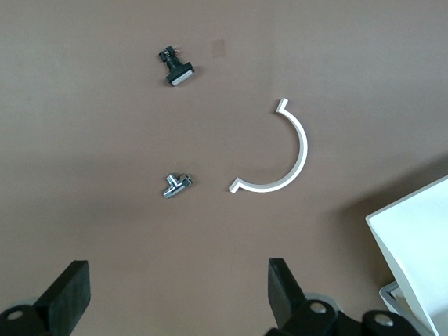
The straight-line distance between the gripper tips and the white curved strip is 427 mm.
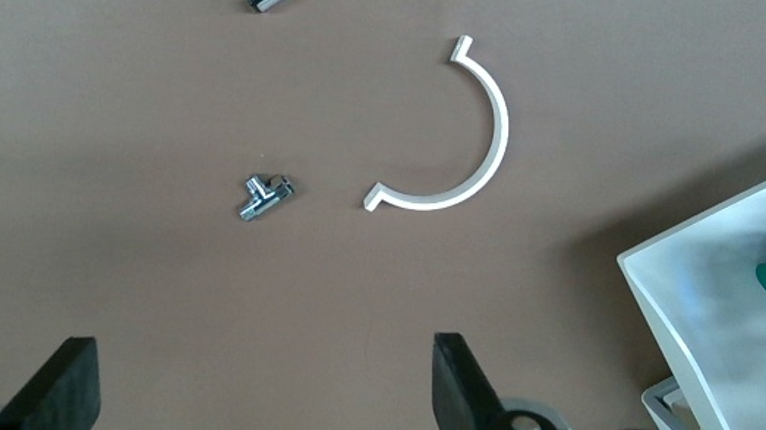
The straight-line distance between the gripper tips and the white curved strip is 404 mm.
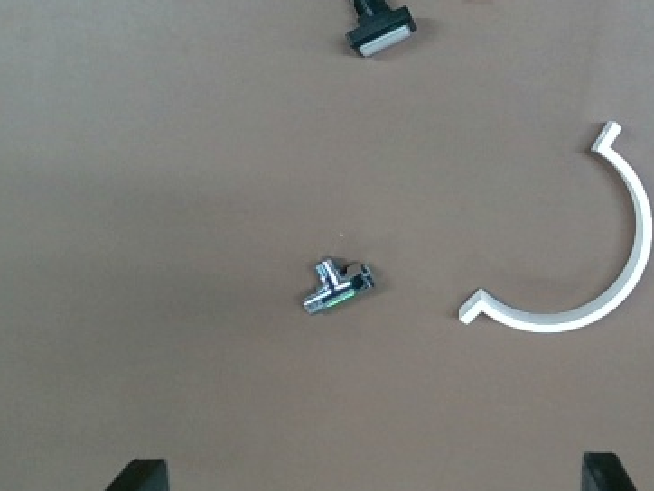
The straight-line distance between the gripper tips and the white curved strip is 393 mm.
